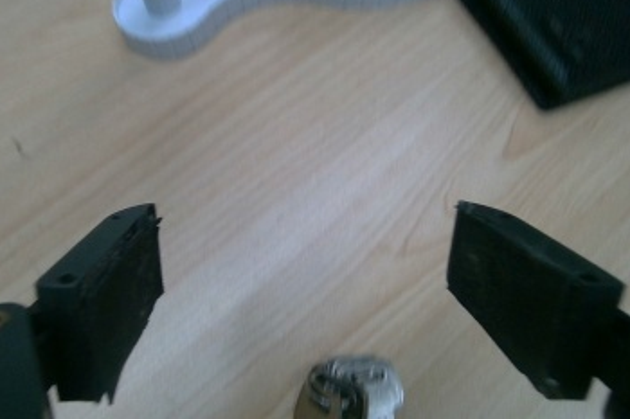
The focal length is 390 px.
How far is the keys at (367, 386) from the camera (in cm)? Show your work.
True size ≈ 3.8 cm
Endpoints: (303, 386), (402, 386)
Size in the image = 402 - 303 = 99 px
Depth = focal length × true size / size in the image = 390 × 3.8 / 99 = 15.0 cm
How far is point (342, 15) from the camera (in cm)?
22.5
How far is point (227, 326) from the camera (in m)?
0.168
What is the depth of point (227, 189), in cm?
19.1
